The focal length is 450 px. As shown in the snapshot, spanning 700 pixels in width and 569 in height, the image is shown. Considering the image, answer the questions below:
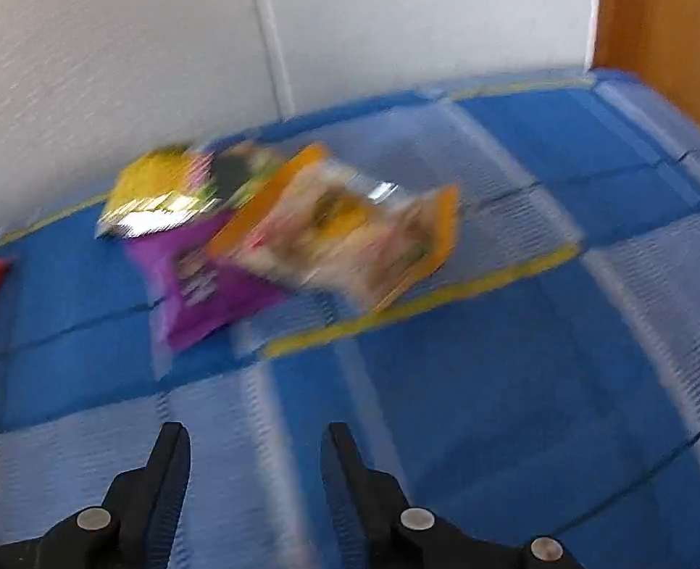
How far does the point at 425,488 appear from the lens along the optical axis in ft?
0.481

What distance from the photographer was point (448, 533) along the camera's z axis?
2.93 inches

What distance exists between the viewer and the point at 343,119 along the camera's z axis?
0.988 ft

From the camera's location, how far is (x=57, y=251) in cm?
23.9

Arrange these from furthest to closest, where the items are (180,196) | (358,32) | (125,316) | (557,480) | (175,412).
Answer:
(358,32) → (180,196) → (125,316) → (175,412) → (557,480)

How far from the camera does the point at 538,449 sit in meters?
0.152

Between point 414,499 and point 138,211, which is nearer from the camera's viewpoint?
point 414,499

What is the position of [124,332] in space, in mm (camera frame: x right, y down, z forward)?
(-110, 23, 196)

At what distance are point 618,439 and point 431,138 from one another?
0.210 metres

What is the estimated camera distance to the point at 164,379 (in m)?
0.179

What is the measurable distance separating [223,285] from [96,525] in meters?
0.128

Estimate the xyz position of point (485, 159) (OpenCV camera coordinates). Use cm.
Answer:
(8.7, -7.8, 26.4)

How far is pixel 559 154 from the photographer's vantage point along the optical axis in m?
0.270

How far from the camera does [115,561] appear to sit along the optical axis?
0.059 m

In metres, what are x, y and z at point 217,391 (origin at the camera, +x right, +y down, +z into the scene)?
(-0.055, 0.044, 0.175)

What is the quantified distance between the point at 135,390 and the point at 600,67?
564mm

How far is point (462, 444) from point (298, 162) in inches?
5.96

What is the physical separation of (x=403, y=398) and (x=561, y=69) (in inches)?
17.41

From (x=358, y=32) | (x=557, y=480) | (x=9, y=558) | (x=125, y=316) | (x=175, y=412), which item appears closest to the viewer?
(x=9, y=558)

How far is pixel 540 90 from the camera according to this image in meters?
0.329

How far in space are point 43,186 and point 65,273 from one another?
134mm

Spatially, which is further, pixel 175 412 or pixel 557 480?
pixel 175 412

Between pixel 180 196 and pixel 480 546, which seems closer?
pixel 480 546
